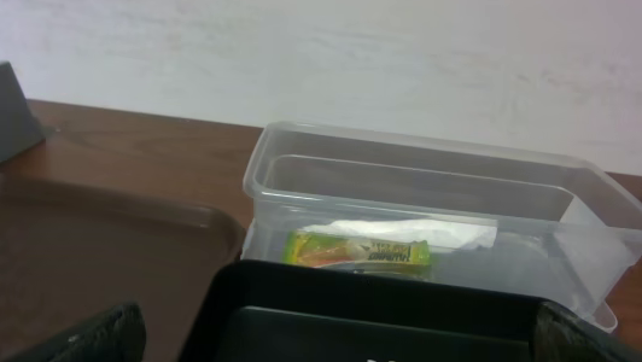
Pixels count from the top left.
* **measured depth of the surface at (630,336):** 32.6 centimetres
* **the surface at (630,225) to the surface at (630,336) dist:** 10.4 centimetres
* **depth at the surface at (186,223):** 38.6 centimetres
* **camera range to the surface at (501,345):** 29.6 centimetres
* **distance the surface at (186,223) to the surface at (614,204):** 38.9 centimetres
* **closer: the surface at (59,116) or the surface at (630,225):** the surface at (630,225)
